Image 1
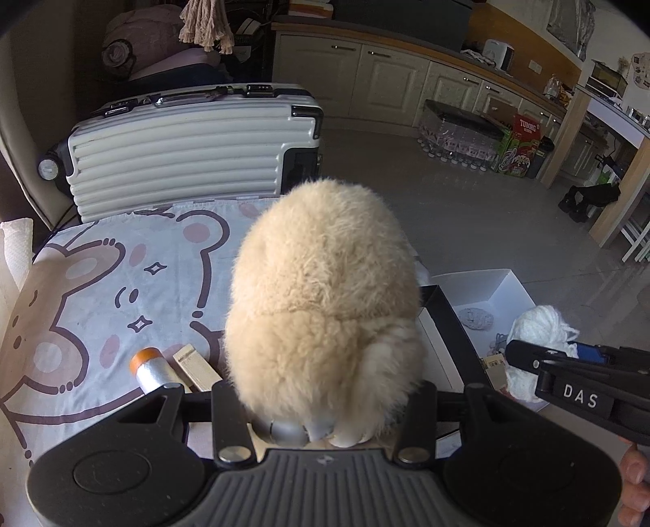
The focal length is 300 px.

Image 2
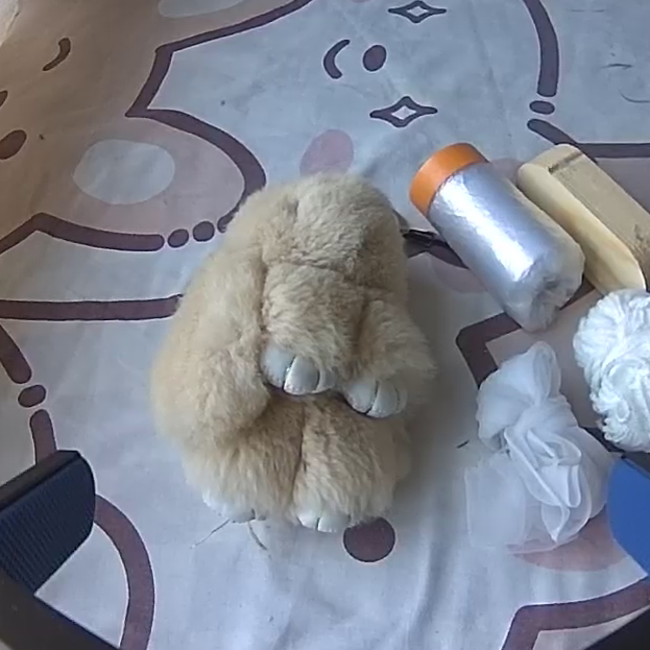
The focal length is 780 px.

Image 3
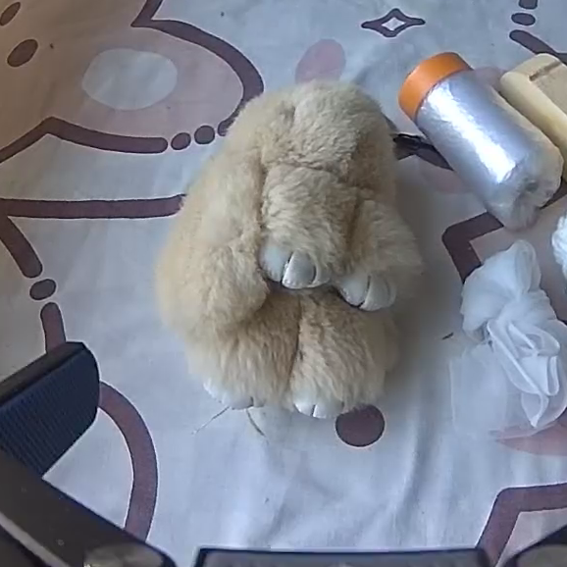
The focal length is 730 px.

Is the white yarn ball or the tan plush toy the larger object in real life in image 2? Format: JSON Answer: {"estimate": "tan plush toy"}
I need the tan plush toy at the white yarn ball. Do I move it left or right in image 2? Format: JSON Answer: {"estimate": "right"}
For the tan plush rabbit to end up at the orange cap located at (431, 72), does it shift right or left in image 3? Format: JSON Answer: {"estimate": "right"}
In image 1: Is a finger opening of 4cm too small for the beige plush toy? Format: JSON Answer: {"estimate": true}
